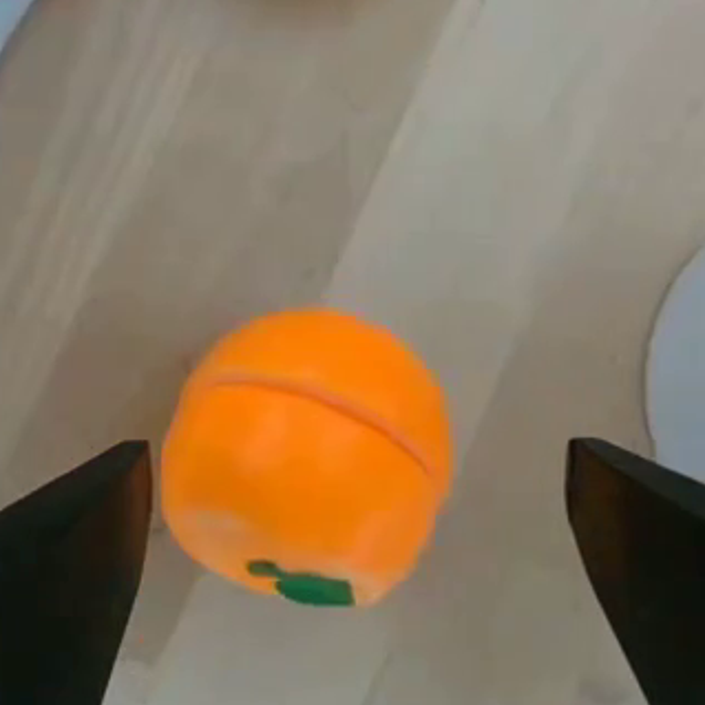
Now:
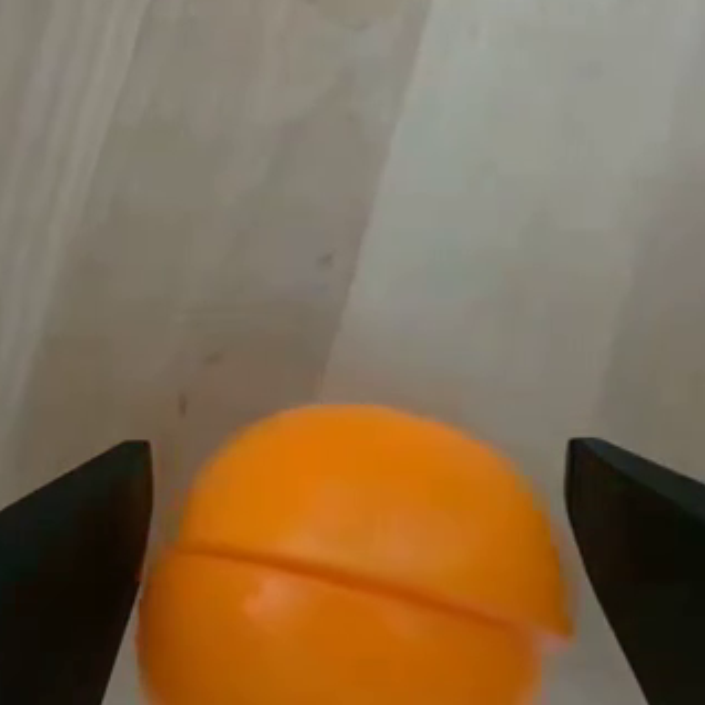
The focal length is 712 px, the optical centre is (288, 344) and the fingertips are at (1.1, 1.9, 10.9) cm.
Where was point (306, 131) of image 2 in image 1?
[306, 177]
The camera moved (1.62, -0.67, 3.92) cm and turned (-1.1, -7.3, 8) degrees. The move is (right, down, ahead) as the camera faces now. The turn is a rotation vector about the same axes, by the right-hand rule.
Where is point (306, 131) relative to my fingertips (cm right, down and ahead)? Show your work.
In image 1: (306, 177)
Lens distortion: small
Without the rotation = (306, 177) rotated by (1.1, 7.3, -8) degrees = (373, 154)
Disparity in x = 373 − 306 = 67 px
Pixels from centre = 373 − 288 = 85 px
Depth = (focal length × move right − pixels from centre × move ahead) / disparity = (712 × 1.62 − 85 × 3.92) / 67 = (1153.44 − 333.2) / 67 = 820.24 / 67 = 12.2 cm
Right of the camera = (x − centre x) × depth / focal length = (306 − 288) × 12.2 / 712 = 0.3 cm
Down from the camera = (y − centre y) × depth / focal length = (131 − 344) × 12.2 / 712 = -3.6 cm
From the fingertips = (right, down, depth) − fingertips = (0.3, -3.6, 12.2) − (1.1, 1.9, 10.9) = (-0.8, -5.5, 1.3) cm
Between the fingers? no
